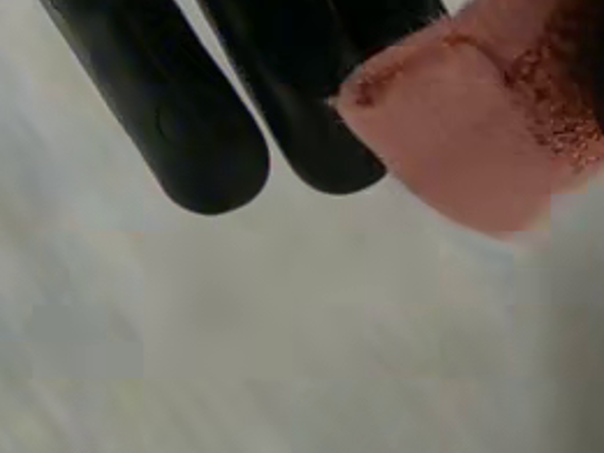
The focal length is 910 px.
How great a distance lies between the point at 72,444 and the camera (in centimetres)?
55.9

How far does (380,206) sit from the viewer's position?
1.793 feet

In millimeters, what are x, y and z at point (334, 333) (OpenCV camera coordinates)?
(21, 64, 550)

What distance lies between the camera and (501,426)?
543 mm

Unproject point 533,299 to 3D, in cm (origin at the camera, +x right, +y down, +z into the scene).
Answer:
(14.1, 4.4, 54.0)

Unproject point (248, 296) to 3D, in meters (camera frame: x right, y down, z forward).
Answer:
(-0.030, 0.042, 0.553)

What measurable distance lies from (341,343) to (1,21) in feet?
0.896

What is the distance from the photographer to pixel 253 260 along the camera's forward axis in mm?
552

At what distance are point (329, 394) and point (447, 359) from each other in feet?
0.241

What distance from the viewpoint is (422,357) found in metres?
0.546

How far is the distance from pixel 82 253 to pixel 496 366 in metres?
0.255

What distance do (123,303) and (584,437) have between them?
11.33 inches

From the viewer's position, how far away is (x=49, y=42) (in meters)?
0.554

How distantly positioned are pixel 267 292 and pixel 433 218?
0.357ft

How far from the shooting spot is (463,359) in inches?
21.44

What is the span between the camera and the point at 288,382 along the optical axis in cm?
55.2

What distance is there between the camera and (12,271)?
0.560m
